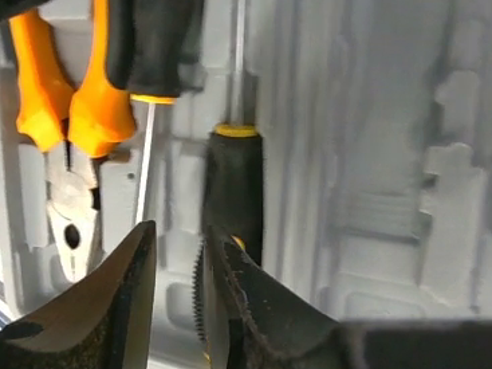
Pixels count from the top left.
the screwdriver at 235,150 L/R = right
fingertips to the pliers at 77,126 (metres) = 0.064
